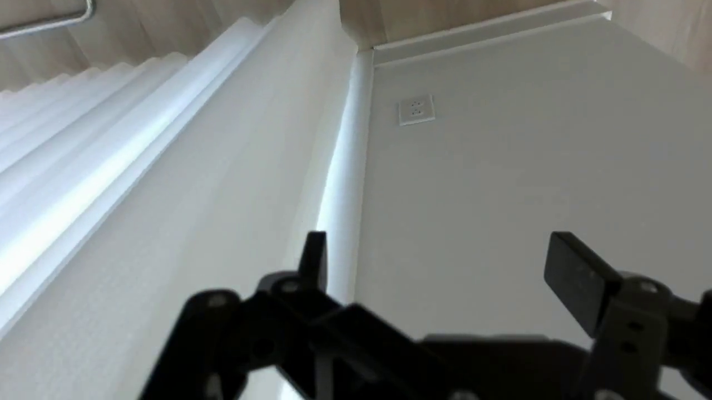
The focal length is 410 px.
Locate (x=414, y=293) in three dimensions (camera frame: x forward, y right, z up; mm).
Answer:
(466, 63, -105)

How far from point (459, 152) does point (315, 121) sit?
9.61 inches

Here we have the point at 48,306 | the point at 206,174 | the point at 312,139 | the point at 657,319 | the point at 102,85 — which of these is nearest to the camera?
the point at 657,319

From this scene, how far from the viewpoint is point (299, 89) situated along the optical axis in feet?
2.039

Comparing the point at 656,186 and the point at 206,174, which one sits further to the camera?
the point at 656,186

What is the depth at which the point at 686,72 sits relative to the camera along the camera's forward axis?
2.205 ft

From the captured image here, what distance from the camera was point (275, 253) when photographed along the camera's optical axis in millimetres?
446

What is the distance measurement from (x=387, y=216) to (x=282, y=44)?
313mm

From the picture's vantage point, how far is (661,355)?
8.3cm

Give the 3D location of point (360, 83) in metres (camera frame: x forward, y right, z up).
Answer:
(0.987, 0.003, 0.288)

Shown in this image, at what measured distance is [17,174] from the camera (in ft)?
2.168

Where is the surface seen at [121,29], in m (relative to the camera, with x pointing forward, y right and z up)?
(1.179, -0.686, 0.499)

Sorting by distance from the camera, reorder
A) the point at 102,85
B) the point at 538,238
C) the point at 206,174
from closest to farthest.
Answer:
1. the point at 206,174
2. the point at 538,238
3. the point at 102,85

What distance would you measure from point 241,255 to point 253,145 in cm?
12.7

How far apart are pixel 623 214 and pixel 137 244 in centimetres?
50.1

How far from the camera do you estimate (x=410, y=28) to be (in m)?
1.119

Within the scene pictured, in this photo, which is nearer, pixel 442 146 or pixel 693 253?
pixel 693 253

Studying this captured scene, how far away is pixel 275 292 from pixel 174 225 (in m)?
0.230

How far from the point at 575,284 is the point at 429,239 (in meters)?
0.390

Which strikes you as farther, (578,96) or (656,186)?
(578,96)

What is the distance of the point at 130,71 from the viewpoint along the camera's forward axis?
3.585 feet

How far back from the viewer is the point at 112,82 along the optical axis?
3.356 ft

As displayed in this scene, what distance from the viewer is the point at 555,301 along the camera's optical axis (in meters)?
0.413
